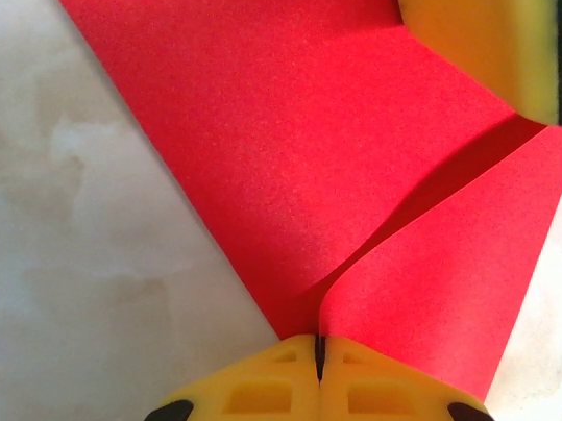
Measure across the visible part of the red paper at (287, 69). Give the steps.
True size ≈ 5.4 cm
Edges: (160, 153), (394, 0)
Size in pixels = √((394 - 160)² + (153 - 0)²) = 280 px
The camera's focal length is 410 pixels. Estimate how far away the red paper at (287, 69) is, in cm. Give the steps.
Depth = focal length × true size / size in pixels = 410 × 5.4 / 280 = 7.9 cm
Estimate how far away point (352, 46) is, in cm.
8.1
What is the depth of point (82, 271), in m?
0.073
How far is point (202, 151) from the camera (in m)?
0.076
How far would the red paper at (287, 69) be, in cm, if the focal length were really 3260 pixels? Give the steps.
Depth = focal length × true size / size in pixels = 3260 × 5.4 / 280 = 62.9 cm
